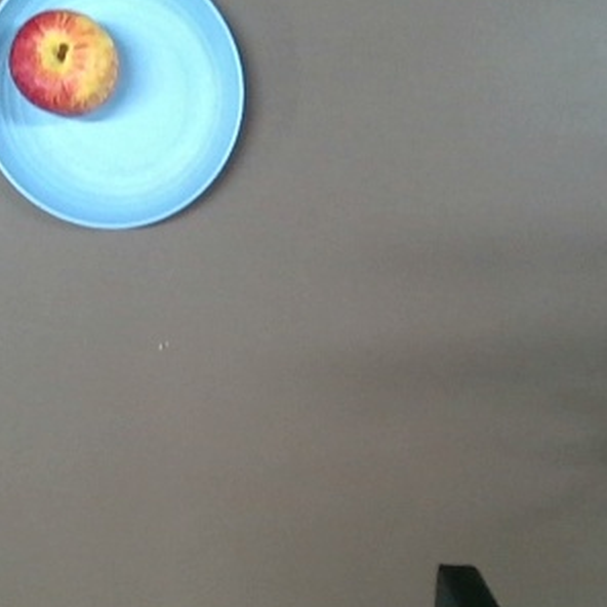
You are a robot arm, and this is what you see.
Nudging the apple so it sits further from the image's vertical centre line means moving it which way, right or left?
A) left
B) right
A)
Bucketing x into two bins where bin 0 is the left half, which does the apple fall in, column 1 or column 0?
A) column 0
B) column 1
A)
